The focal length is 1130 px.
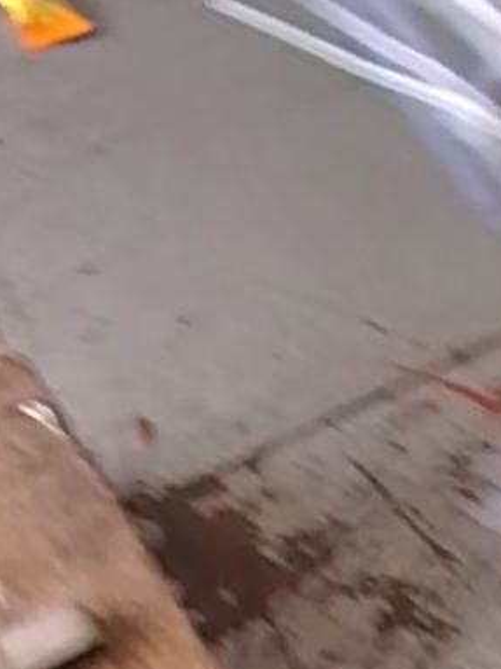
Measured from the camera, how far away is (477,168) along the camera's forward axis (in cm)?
38.0

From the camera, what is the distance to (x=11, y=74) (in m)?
0.435

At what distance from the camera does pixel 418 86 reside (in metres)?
0.415

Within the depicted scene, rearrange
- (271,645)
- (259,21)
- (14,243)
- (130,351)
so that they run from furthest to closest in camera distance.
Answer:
1. (259,21)
2. (14,243)
3. (130,351)
4. (271,645)

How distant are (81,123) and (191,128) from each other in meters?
0.041

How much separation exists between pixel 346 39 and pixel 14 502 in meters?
0.275

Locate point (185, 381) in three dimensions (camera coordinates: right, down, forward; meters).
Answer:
(-0.018, 0.014, 0.324)

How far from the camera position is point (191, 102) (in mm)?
420

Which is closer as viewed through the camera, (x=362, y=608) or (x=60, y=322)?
(x=362, y=608)

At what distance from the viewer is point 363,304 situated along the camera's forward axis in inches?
13.38

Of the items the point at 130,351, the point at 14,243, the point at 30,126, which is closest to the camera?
the point at 130,351

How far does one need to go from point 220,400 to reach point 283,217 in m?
0.082

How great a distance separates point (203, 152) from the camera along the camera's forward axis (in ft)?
1.301

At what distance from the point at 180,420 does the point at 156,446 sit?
0.011 meters

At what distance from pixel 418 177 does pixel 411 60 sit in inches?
2.91

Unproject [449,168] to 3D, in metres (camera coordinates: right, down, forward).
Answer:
(0.067, -0.056, 0.380)

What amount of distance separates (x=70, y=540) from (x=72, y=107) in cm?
23.5

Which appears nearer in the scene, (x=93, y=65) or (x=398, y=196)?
(x=398, y=196)

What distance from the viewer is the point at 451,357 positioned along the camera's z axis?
32.5 cm

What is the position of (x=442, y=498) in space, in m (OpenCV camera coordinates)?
(0.050, 0.043, 0.290)

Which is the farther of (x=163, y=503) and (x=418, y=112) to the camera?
(x=418, y=112)

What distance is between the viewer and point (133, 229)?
0.368 meters

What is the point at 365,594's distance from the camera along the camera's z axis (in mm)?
272
